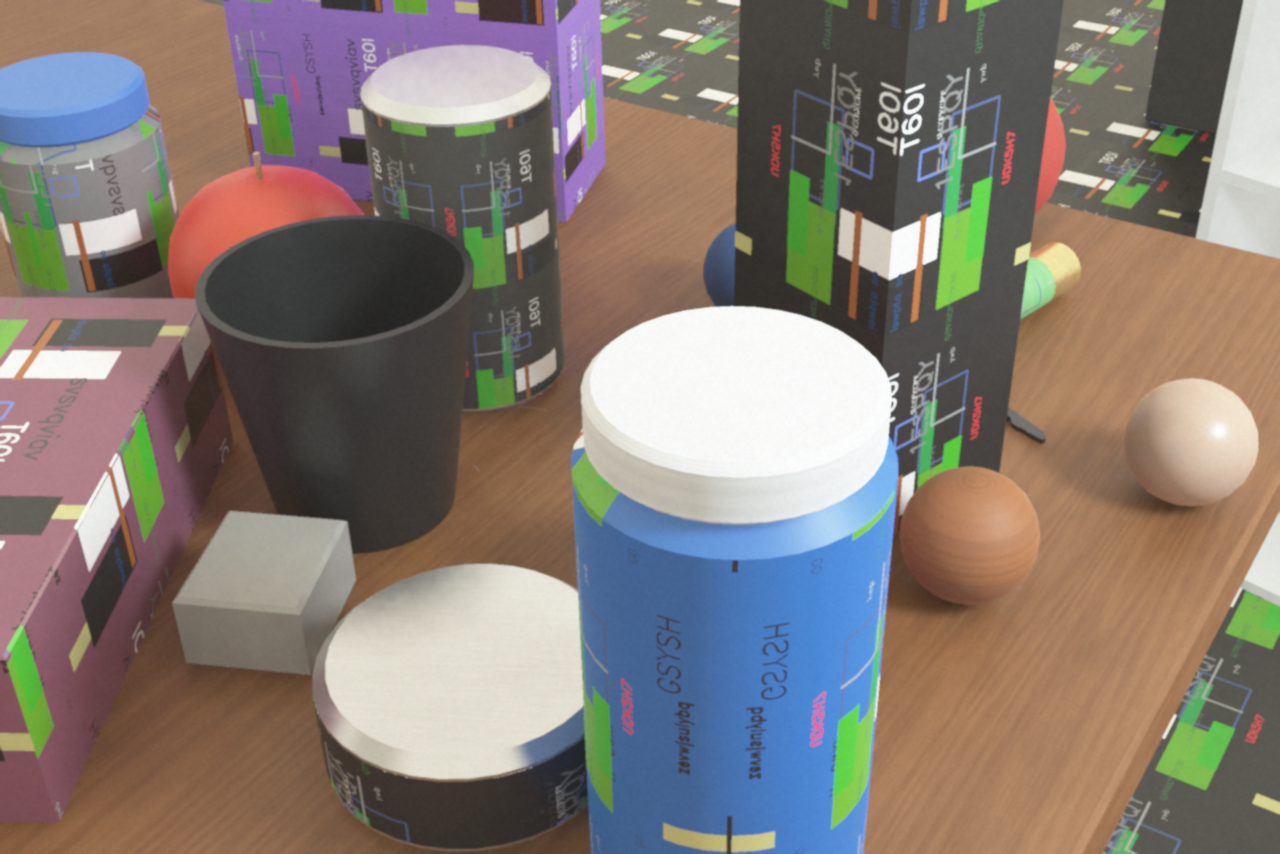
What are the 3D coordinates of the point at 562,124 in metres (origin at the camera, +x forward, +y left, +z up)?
(0.696, 0.034, 0.133)

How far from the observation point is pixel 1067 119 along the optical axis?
2984 millimetres

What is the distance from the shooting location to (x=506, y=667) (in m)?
0.426

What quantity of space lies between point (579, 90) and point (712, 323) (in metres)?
0.392

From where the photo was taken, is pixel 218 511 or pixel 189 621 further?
pixel 218 511

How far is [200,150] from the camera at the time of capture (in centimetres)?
79.7

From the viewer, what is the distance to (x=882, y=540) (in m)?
0.330

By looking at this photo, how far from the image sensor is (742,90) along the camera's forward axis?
485 millimetres

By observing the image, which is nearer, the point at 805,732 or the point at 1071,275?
the point at 805,732

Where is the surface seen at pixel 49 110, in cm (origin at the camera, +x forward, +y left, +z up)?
(58.7, 22.0, 11.8)

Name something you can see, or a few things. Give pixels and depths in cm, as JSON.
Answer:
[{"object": "ball", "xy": [969, 535], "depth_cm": 47.1}]

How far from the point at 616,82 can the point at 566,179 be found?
2.529 meters

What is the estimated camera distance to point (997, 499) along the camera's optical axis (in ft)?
1.558

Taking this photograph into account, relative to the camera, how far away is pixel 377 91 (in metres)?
0.537

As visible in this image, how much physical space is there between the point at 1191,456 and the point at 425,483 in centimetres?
24.9

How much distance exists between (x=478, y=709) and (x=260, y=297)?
0.185 m

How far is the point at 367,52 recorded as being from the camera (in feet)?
2.297

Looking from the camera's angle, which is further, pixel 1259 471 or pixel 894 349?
pixel 1259 471
